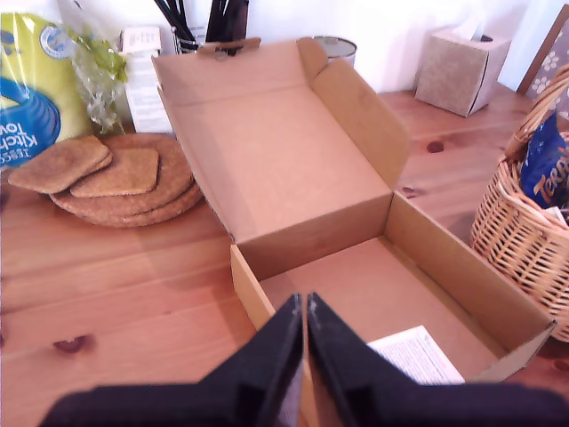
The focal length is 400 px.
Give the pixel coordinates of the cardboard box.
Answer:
[461, 267]

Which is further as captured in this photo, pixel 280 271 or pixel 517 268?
pixel 280 271

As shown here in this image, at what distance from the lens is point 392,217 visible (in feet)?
1.48

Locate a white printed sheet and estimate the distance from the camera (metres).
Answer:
(416, 354), 0.360 metres

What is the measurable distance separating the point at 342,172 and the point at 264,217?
4.28 inches

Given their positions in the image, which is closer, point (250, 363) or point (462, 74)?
point (250, 363)

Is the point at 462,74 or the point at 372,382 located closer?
the point at 372,382

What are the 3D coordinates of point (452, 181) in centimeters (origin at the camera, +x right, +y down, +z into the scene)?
(23.3, -5.3, 58.2)

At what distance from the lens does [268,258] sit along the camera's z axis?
40.7 centimetres

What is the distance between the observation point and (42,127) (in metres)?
0.53

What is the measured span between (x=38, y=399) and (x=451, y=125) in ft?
2.30

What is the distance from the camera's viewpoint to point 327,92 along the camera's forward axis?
50.9cm

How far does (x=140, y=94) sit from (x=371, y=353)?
57.1 centimetres

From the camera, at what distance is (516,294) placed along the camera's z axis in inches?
13.20

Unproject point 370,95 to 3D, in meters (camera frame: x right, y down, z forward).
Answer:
(0.089, -0.138, 0.453)

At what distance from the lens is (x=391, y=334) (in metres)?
0.38

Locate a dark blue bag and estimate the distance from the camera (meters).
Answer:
(545, 165), 0.364 meters

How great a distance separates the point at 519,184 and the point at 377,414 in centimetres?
37.3

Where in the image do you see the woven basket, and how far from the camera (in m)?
(520,237), 0.347 m

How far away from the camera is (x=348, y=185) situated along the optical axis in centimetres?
43.0

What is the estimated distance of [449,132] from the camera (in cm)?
70.1
